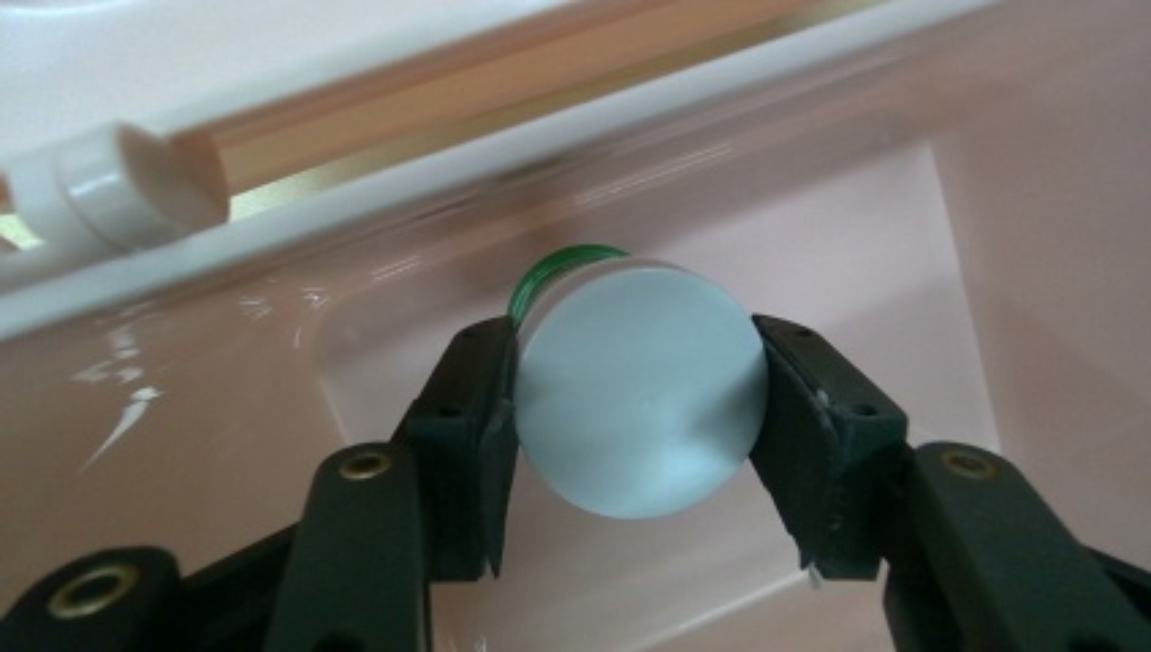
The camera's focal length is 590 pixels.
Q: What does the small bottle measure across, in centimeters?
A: 3.7
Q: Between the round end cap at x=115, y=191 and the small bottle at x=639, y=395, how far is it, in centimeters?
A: 6.2
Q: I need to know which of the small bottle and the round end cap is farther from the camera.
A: small bottle
